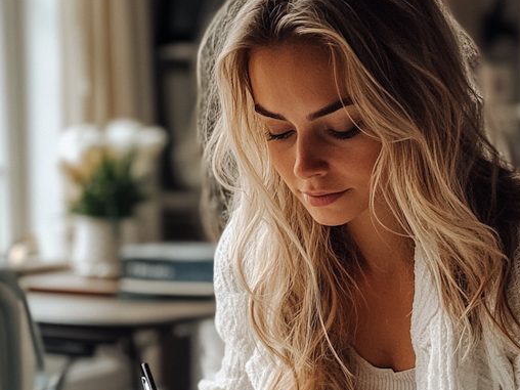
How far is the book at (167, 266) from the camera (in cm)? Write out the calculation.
Edges: (122, 267), (213, 269)
Physical span: about 24.6 cm
Apparent span = sqrt((213 - 122)^2 + (269 - 267)^2) = 91 px
Focal length: about 890 px
Depth = focal length * physical span / apparent span = 890 * 24.6 / 91 = 240.6 cm
